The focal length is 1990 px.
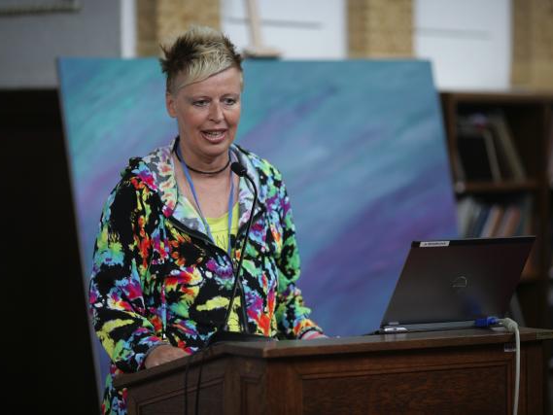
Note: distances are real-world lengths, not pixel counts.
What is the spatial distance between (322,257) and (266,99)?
0.79 metres

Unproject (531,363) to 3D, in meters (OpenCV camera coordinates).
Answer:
(0.61, 0.37, 4.79)

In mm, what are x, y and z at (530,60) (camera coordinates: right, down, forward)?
(1625, -940, 12778)

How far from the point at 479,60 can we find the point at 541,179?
4.19 ft

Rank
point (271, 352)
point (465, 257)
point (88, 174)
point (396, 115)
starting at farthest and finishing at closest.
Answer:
point (396, 115) → point (88, 174) → point (465, 257) → point (271, 352)

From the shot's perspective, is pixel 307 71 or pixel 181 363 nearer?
pixel 181 363

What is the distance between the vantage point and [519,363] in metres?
4.72

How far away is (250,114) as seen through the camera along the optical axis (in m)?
9.31

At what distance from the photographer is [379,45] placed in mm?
11533

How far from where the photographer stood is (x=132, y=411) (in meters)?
4.88

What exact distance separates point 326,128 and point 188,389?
208 inches

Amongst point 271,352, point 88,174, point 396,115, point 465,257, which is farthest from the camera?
point 396,115

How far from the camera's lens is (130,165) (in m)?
5.42

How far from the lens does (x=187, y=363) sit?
4.43 m

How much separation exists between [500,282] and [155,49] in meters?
5.23

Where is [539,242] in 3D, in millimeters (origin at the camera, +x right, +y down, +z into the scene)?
(1536, 204, 11629)

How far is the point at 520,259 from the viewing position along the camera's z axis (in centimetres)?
504

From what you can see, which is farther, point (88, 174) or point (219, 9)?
point (219, 9)

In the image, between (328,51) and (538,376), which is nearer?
(538,376)

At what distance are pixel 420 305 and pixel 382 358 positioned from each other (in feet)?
1.65

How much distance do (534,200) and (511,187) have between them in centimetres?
37

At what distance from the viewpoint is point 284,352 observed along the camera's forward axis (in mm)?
4039

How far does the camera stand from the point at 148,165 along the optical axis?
5.40m
